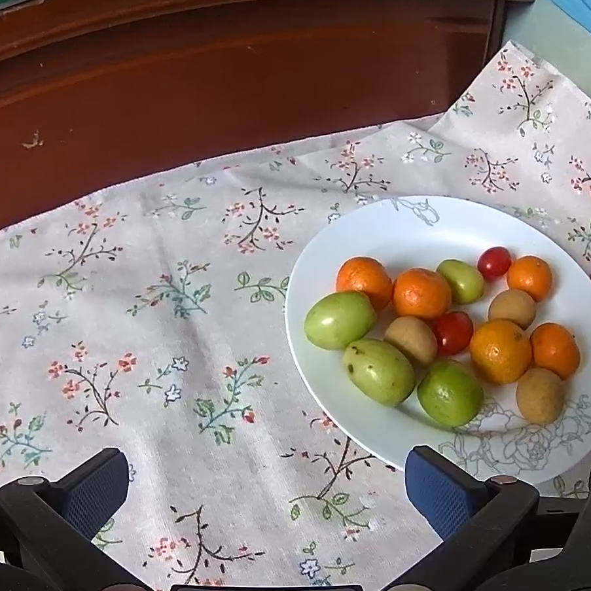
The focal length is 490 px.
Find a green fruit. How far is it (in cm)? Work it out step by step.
Pixel: (374, 364)
Edges: (352, 343), (407, 397)
Span in the image = √((407 − 352)² + (397 − 343)²) = 77 px
True span ≈ 3.6 cm
Distance from the camera = focal length × true span ÷ span in the image = 490 × 3.6 ÷ 77 = 22.9 cm
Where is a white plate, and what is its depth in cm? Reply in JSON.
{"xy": [403, 231], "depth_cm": 30.7}
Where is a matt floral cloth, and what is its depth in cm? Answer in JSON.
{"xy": [123, 317], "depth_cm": 28.1}
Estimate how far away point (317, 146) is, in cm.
36.9
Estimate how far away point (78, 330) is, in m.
0.28
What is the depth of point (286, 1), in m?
0.27
